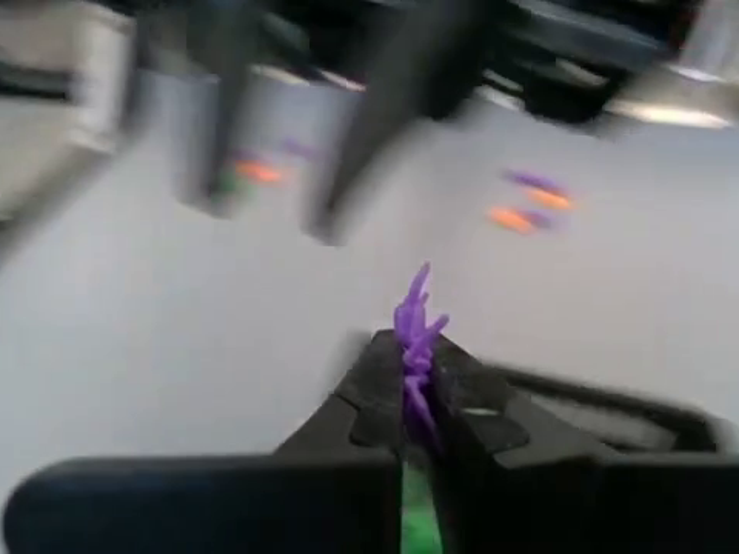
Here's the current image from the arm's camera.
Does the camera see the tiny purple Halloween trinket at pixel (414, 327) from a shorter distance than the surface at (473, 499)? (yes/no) no
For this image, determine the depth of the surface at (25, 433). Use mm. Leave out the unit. 232
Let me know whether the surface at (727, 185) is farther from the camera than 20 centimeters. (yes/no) yes
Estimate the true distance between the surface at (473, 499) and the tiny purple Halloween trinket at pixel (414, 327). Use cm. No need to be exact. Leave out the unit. 4
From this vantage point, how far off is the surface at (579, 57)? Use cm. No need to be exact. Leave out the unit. 14
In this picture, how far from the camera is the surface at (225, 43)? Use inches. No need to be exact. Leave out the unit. 5
